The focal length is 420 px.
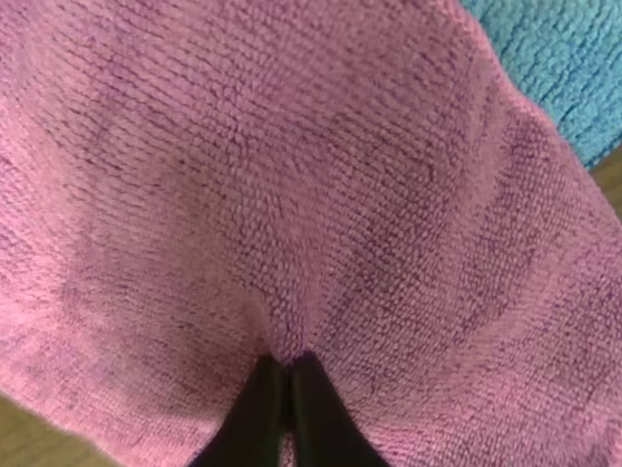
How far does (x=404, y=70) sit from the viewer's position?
0.09m

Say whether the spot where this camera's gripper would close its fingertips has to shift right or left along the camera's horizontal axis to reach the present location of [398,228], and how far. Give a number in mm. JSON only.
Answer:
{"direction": "right", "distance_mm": 27}

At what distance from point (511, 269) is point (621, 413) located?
0.05 meters

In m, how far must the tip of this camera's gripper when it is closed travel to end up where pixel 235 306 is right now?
0.02

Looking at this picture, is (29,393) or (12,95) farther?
(29,393)

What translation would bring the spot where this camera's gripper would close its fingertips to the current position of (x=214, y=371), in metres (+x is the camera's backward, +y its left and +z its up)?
(-0.009, 0.017, 0.000)

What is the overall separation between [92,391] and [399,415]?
0.08 metres

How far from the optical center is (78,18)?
0.08m

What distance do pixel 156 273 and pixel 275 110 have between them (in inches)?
1.87

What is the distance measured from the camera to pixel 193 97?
0.09m

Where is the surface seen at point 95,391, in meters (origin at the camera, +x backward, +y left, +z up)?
(-0.108, 0.058, -0.042)

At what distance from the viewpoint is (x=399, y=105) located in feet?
0.31

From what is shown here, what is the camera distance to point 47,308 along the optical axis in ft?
0.34

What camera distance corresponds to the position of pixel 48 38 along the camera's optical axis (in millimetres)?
86

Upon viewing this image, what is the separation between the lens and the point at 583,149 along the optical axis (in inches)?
4.41

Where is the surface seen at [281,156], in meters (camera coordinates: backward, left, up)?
(-0.094, 0.007, 0.017)

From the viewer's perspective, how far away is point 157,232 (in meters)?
0.10

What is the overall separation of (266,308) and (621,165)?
0.11m

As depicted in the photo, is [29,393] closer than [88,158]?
No

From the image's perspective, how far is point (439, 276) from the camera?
10.4cm

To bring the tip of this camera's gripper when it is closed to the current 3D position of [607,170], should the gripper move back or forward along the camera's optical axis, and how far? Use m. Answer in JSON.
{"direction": "forward", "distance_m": 0.031}

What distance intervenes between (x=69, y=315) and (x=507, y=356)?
0.368 ft

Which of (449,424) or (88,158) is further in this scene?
(449,424)

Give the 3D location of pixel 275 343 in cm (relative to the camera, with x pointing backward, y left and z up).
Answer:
(-9.9, 0.9, -2.6)

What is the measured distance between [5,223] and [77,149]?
0.092ft
